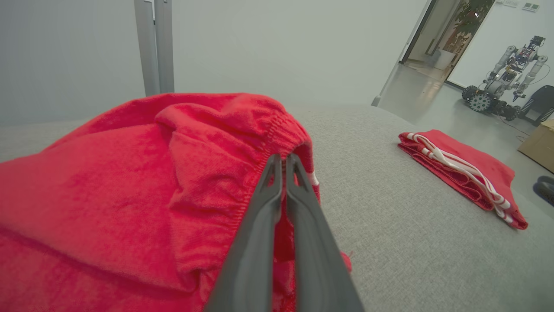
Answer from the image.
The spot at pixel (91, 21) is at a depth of 39.8 cm.
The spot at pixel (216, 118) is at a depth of 12.0 cm.
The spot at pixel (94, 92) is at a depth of 47.0 cm.
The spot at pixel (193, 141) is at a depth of 11.4 cm.
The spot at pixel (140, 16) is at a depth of 43.8 cm.
